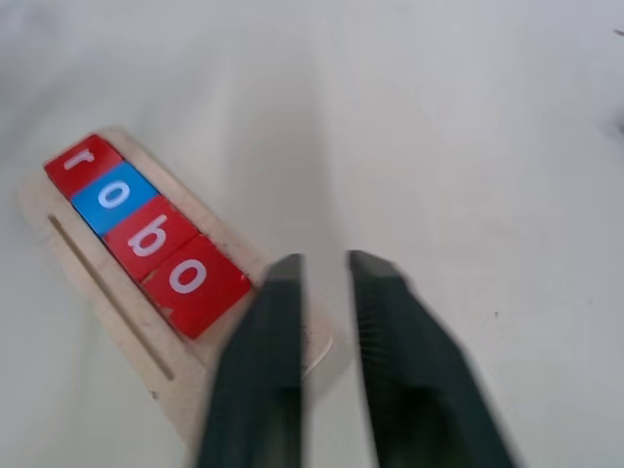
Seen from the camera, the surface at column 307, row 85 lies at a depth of 22 centimetres.
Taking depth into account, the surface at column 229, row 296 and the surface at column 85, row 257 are 8 centimetres apart.
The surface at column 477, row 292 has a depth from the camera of 14 centimetres.
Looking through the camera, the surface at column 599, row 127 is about 18 centimetres away.
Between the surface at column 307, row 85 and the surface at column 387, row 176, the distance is 8 centimetres.
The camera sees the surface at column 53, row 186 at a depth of 21 centimetres.
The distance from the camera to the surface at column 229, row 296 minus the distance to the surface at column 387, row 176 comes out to -3 centimetres.
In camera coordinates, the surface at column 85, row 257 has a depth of 18 centimetres.
